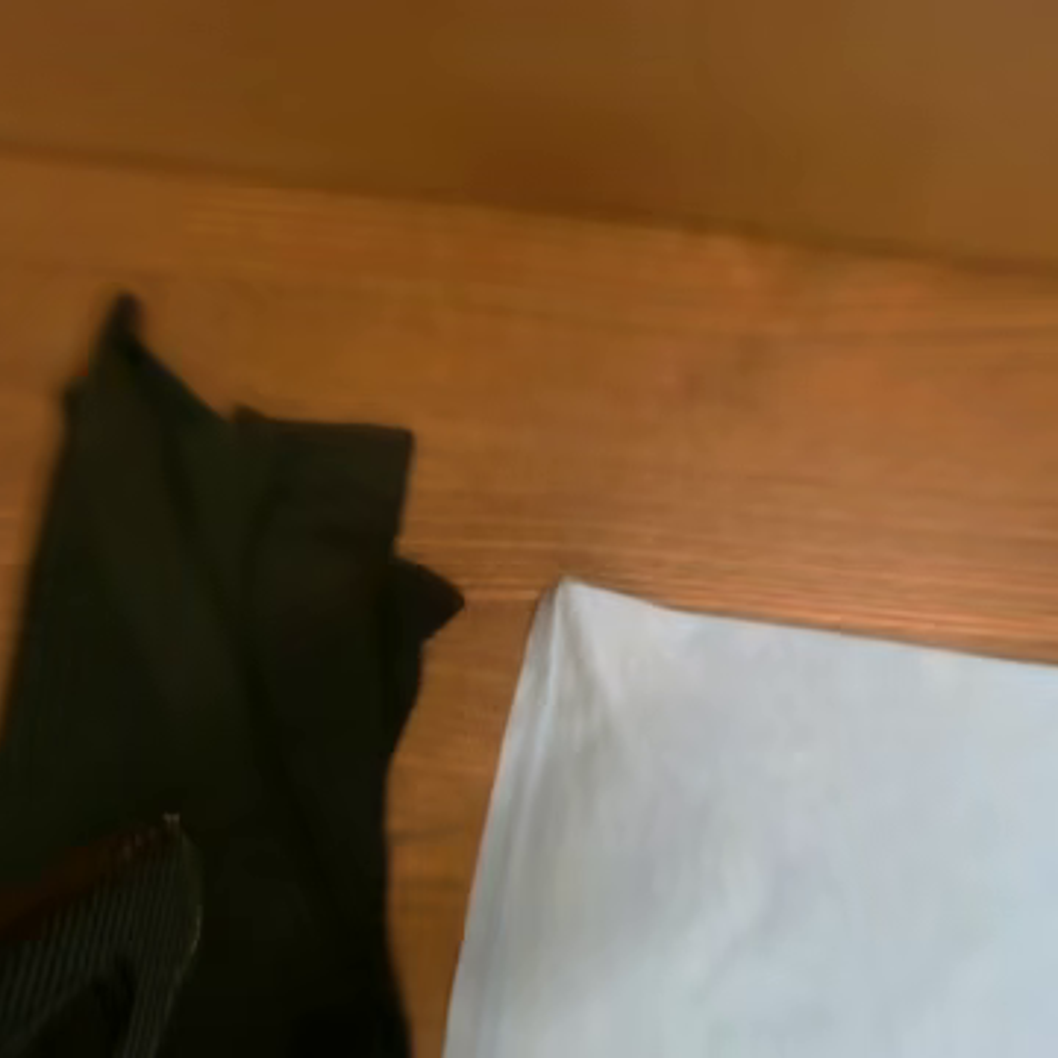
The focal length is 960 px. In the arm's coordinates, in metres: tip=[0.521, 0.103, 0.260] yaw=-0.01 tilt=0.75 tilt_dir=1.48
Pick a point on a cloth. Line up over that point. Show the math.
Cloth: pixel (812, 812)
Where the gripper would land: (595, 830)
Gap right in the picture ≈ 0.080 m
Gap up in the picture ≈ 0.007 m
Picture right, in the arm's axes = (cos(yaw), sin(yaw)) = (cos(-0.01), sin(-0.01)) = (1.000, -0.010)
Picture up, in the arm's axes = (-sin(yaw), cos(yaw)) = (0.010, 1.000)
Move = gap right × picture right + gap up × picture up = 0.080 × (1.000, -0.010) + 0.007 × (0.010, 1.000) = (0.080, 0.006) m
Goal = tip + move = (0.521, 0.103) + (0.080, 0.006) = (0.601, 0.109) m
Length of the move = √(0.080² + 0.006²) = 0.080 m
Lined up before the move (within 0.02 m)? 0.080 ≥ 0.02, so no
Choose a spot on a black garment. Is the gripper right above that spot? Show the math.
Black garment: pixel (230, 615)
Where the gripper would land: (595, 830)
Gap right in the picture ≈ -0.136 m
Gap up in the picture ≈ 0.073 m
Picture right, in the arm's axes = (cos(yaw), sin(yaw)) = (cos(-0.01), sin(-0.01)) = (1.000, -0.010)
Picture up, in the arm's axes = (-sin(yaw), cos(yaw)) = (0.010, 1.000)
Move = gap right × picture right + gap up × picture up = -0.136 × (1.000, -0.010) + 0.073 × (0.010, 1.000) = (-0.135, 0.074) m
Goal = tip + move = (0.521, 0.103) + (-0.135, 0.074) = (0.386, 0.177) m
Length of the move = √((-0.135)² + 0.074²) = 0.154 m
Lined up (within 0.02 m)? 0.154 ≥ 0.02, so no
